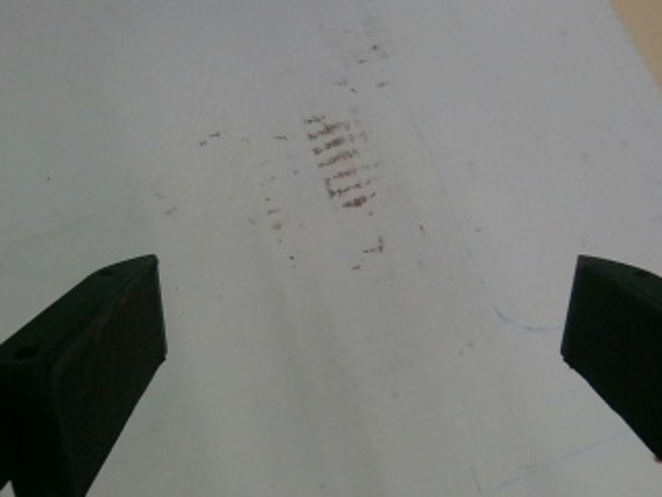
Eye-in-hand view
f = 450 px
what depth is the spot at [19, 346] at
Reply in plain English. That's 0.061 meters.
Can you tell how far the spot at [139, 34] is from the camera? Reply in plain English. Maybe 0.316 meters.
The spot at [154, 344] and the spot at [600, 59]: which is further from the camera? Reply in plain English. the spot at [600, 59]
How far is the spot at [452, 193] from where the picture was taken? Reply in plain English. The camera is 0.312 meters from the spot at [452, 193].
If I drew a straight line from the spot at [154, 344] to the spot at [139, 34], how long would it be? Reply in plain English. The distance is about 0.303 meters.
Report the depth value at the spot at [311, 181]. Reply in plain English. Close to 0.301 meters.
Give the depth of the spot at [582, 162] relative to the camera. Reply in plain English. It's roughly 0.332 meters from the lens.
